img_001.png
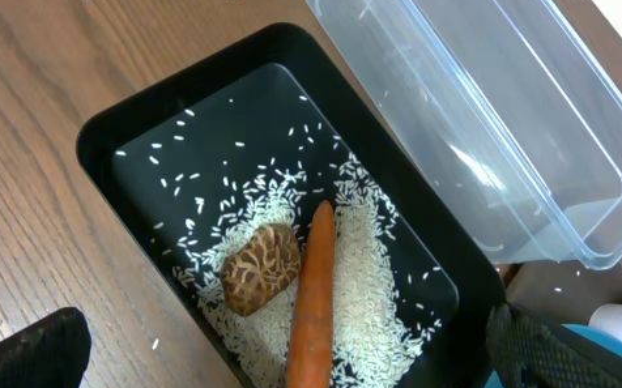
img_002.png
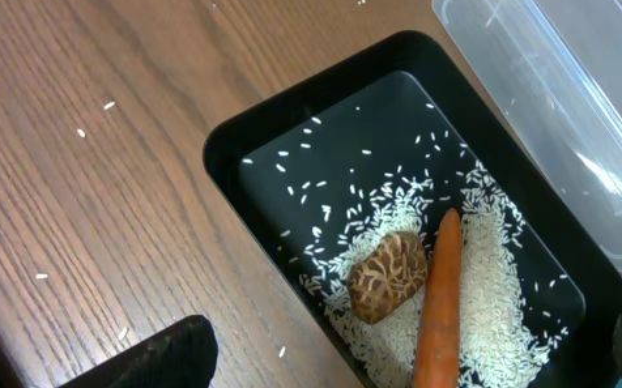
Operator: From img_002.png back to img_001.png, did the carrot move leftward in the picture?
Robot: Yes
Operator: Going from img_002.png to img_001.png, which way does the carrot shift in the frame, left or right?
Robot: Left
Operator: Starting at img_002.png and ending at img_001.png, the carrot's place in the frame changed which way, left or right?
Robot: Left
